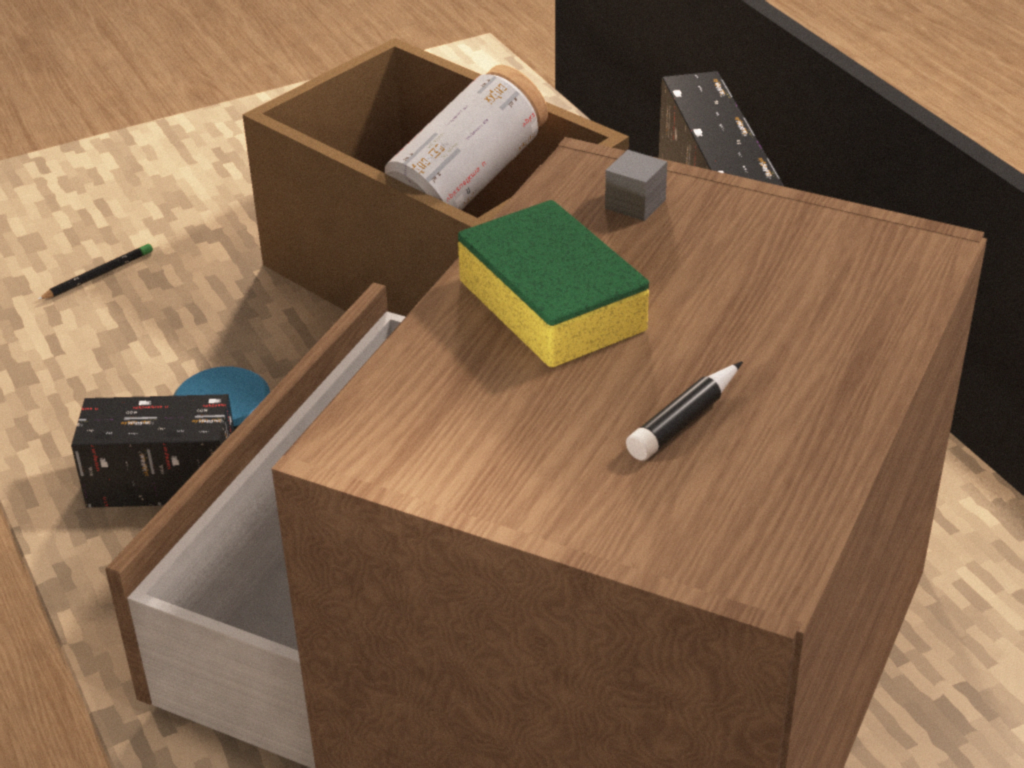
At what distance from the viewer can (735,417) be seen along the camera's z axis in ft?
3.174

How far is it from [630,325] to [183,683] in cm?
41.3

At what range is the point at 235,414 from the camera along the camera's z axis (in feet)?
4.644

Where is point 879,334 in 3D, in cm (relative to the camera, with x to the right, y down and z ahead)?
(22.7, -3.1, 102.7)

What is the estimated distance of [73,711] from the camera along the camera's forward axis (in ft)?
7.686

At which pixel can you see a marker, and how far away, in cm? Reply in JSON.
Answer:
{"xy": [679, 413], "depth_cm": 94.8}

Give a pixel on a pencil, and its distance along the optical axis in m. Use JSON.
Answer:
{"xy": [97, 271], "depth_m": 1.635}

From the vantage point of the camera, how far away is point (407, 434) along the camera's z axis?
3.154ft

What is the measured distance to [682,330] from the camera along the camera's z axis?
1.034 m

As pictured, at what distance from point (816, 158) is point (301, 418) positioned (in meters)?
0.656

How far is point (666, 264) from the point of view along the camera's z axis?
109.0 centimetres

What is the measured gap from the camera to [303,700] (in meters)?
1.104

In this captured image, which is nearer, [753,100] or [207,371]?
[207,371]

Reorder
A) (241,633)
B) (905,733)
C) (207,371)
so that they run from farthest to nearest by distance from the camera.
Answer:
(207,371) > (905,733) > (241,633)

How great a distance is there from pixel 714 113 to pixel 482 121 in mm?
206

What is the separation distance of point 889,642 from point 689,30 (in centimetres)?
82.5

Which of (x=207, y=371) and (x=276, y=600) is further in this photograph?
(x=207, y=371)

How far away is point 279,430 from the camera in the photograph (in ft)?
4.140

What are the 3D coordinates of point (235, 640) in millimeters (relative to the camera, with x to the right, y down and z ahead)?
(-183, 170, 1099)
